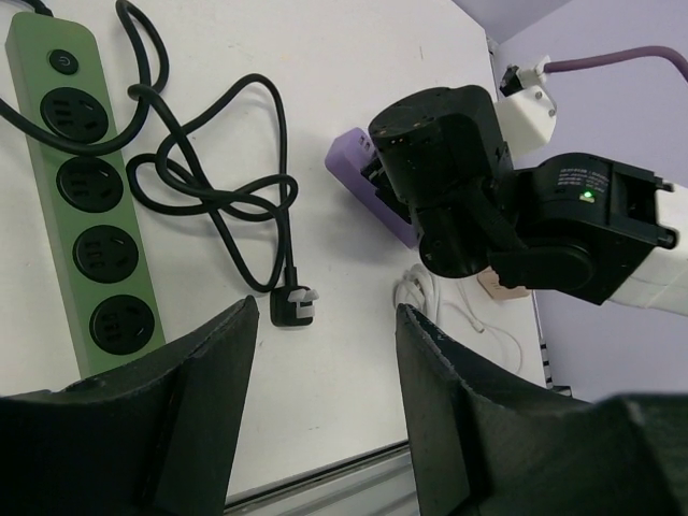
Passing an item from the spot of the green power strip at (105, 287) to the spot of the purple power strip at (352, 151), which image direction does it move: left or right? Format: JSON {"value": "right"}
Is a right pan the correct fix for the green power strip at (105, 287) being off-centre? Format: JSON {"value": "no"}
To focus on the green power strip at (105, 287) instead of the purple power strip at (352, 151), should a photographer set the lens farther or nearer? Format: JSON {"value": "nearer"}
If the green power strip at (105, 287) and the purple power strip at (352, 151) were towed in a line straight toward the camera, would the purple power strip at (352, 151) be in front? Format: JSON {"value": "no"}
